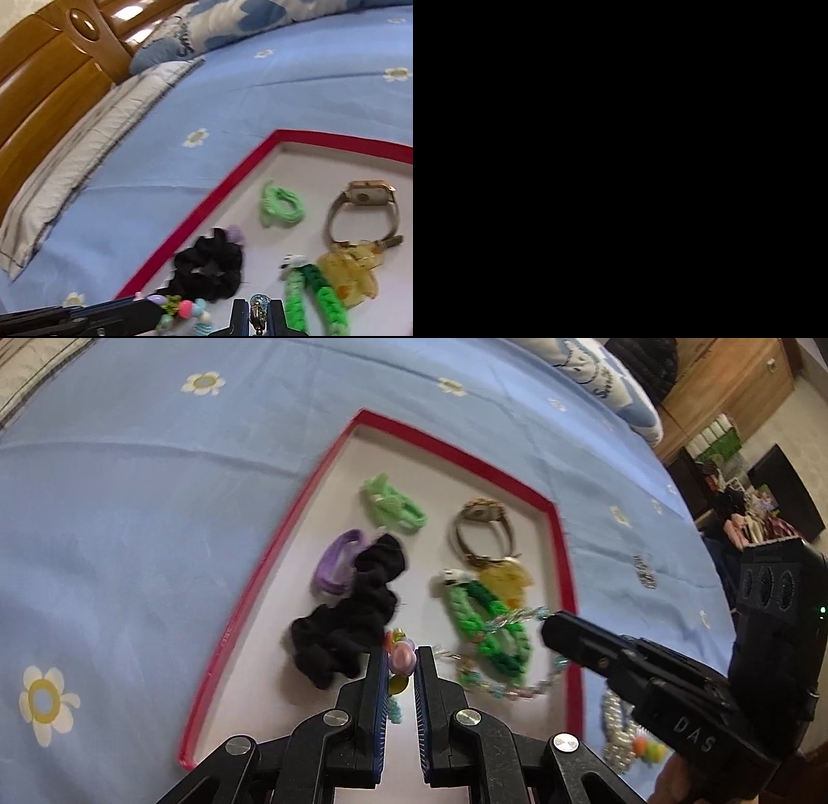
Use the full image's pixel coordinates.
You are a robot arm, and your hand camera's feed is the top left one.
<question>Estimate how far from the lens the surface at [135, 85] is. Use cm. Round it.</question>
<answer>77 centimetres</answer>
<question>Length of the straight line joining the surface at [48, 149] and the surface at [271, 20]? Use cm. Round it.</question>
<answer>82 centimetres</answer>
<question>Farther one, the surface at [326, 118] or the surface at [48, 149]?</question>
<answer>the surface at [48, 149]</answer>
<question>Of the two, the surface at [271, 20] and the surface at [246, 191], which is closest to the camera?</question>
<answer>the surface at [246, 191]</answer>
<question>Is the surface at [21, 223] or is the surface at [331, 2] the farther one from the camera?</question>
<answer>the surface at [331, 2]</answer>
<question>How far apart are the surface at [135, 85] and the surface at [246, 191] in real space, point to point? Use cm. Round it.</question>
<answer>60 centimetres</answer>
